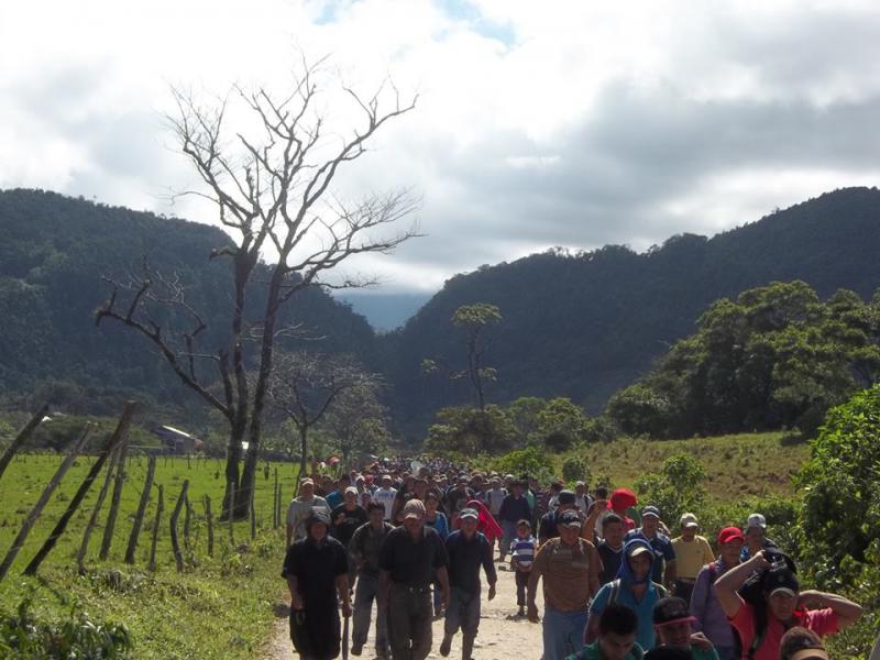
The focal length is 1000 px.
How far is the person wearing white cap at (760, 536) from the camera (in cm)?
788.3
